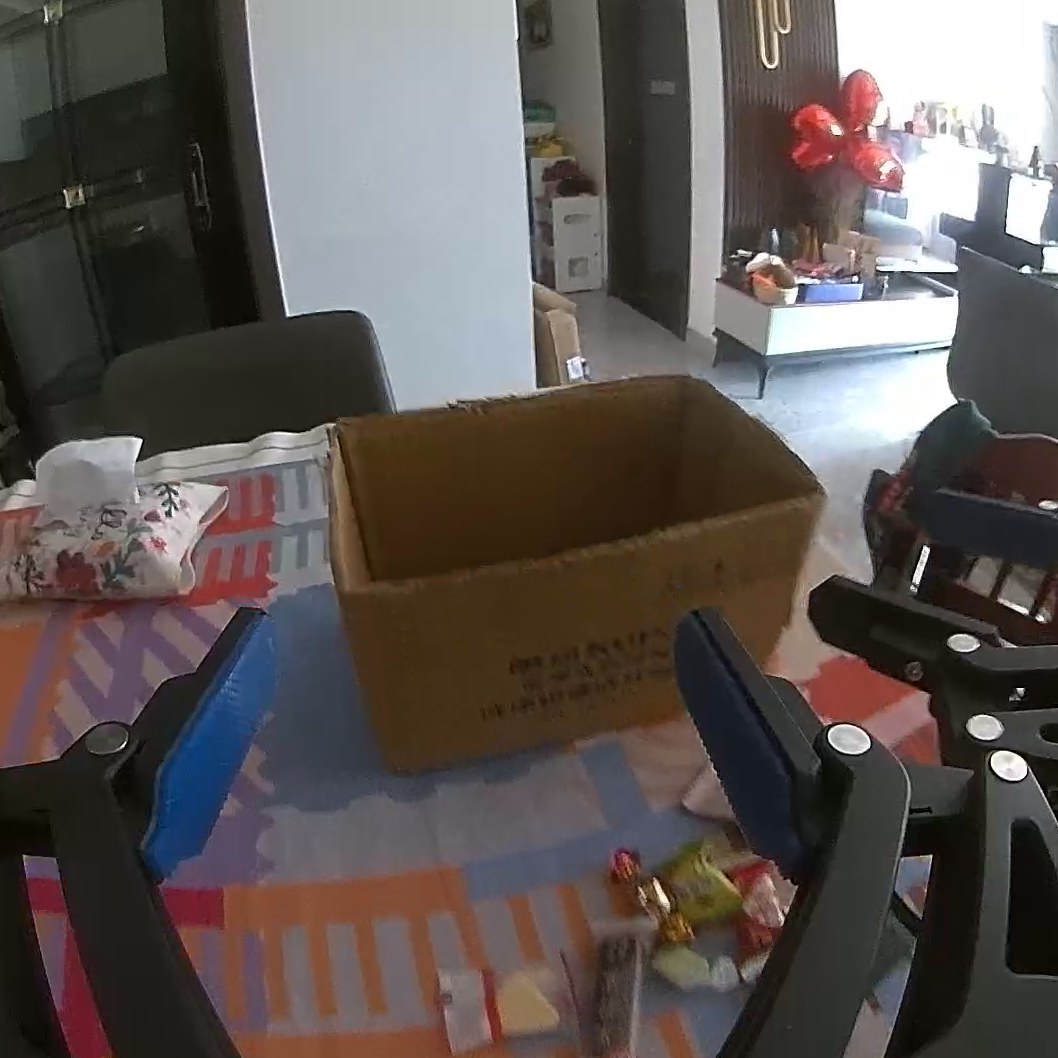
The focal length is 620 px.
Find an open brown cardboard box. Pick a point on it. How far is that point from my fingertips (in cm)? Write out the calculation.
Where the fingertips would meet: pixel (475, 614), depth ≈ 13.1 cm
Open brown cardboard box: pixel (564, 562), depth ≈ 23.9 cm
Forward = object depth − fingertip depth = 23.9 − 13.1 = 10.8 cm
Right of the fingertips ≈ 3.5 cm
Down from the fingertips ≈ 0.8 cm
Distance = √(forward² + right² + down²) = √(10.8² + 3.5² + 0.8²) = 11.4 cm
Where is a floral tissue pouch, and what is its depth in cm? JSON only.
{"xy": [102, 536], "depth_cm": 42.8}
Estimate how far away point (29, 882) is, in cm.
21.9
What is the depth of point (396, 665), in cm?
25.3
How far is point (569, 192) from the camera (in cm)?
347.3
